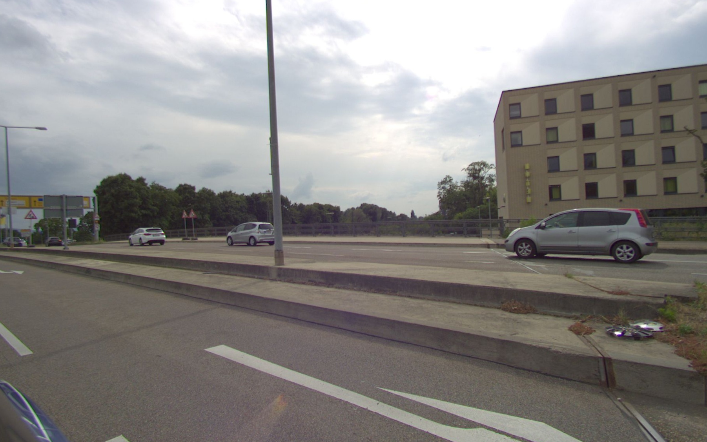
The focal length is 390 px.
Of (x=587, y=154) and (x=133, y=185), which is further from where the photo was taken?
(x=133, y=185)

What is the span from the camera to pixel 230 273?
1000cm

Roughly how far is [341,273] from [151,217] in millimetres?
74611

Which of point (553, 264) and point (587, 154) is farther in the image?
point (587, 154)

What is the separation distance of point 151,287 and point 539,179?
124 ft

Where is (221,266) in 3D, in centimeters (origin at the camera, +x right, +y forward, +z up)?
(-351, 1030, -118)

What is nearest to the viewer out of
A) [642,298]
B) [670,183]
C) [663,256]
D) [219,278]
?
[642,298]

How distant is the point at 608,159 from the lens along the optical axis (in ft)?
123

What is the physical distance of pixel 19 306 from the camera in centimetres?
781

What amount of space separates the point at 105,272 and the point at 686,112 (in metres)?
45.6

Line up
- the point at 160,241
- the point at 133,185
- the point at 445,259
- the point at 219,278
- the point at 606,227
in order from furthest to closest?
the point at 133,185 → the point at 160,241 → the point at 445,259 → the point at 606,227 → the point at 219,278

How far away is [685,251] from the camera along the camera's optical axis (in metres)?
10.0

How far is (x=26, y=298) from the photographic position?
9008 millimetres

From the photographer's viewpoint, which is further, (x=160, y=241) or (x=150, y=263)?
(x=160, y=241)

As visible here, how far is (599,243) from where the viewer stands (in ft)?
36.6

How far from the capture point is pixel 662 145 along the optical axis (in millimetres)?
36237

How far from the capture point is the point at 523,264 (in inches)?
408

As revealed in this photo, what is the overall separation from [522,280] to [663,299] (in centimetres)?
186

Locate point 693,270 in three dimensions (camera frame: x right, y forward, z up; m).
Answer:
(7.33, 8.68, -1.03)

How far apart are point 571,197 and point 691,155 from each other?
33.1 feet

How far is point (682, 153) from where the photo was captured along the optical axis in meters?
35.8

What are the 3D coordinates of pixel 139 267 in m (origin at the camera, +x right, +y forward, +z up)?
(-7.15, 12.86, -1.52)

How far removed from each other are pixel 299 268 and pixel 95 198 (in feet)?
244
